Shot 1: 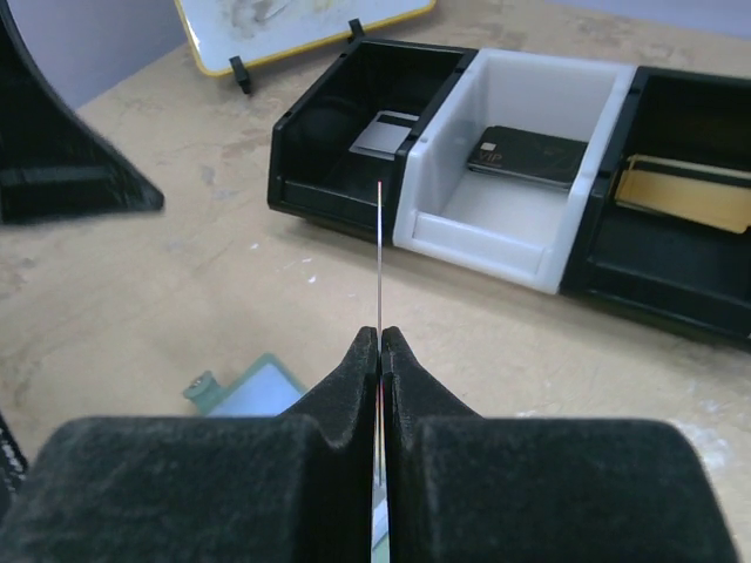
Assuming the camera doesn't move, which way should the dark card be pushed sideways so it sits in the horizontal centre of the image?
left

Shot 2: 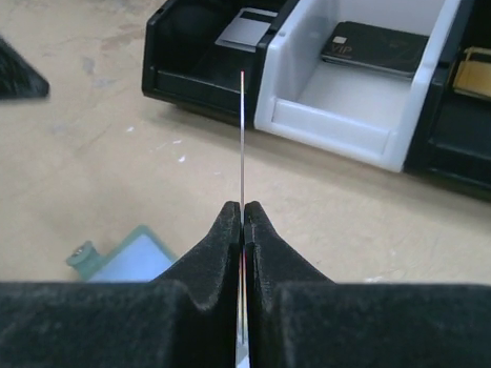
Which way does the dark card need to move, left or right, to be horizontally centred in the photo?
left

